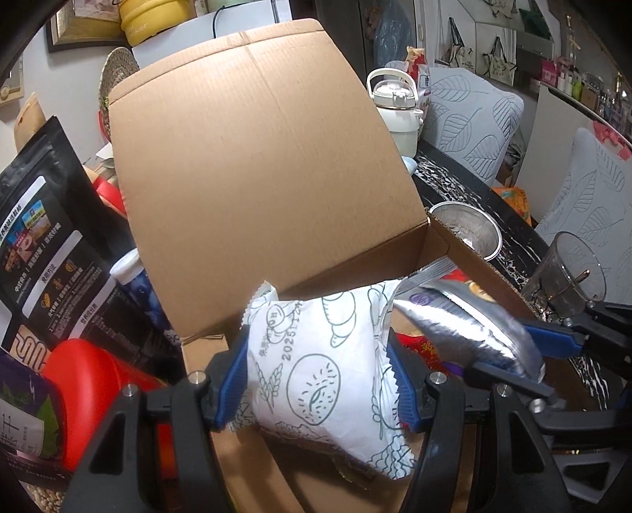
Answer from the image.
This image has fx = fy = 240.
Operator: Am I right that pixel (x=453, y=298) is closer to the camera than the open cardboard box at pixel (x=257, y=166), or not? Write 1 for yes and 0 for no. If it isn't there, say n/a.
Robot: 1
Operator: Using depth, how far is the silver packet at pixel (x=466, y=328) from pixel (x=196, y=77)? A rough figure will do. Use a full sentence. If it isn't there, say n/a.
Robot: In the real scene, the silver packet at pixel (x=466, y=328) and pixel (x=196, y=77) are separated by 27 centimeters, point to point.
